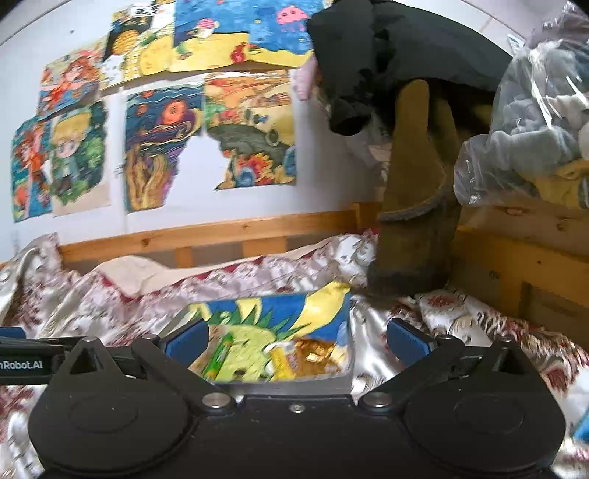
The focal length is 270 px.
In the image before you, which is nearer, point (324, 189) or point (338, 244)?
point (338, 244)

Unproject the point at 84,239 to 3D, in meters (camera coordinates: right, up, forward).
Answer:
(-0.693, 0.048, 0.693)

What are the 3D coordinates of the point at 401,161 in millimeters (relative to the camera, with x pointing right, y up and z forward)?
(154, 139, 378)

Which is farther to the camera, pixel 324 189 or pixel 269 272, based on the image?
pixel 324 189

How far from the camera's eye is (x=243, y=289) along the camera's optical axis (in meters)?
0.633

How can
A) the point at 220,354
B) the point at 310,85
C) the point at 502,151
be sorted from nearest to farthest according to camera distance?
the point at 502,151 < the point at 220,354 < the point at 310,85

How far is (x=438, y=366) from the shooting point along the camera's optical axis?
68 millimetres

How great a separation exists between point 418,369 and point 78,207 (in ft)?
3.190

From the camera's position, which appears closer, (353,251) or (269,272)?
(353,251)

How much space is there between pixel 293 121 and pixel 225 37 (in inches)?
14.62

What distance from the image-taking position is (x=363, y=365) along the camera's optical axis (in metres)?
0.374

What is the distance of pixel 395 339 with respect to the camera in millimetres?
115

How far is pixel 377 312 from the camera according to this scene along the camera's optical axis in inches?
16.96

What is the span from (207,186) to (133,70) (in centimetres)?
47.9

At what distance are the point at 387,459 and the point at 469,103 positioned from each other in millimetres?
498

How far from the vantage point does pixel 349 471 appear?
0.036 m

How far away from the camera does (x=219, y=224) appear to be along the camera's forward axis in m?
0.718

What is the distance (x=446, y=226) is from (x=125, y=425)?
0.436 metres

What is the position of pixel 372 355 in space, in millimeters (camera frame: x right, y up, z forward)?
(111, -152, 385)

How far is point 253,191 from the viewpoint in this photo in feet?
2.551

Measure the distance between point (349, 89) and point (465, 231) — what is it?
31.1cm

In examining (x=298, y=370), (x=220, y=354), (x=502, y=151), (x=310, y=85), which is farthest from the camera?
(x=310, y=85)

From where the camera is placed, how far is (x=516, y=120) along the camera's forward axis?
0.181m
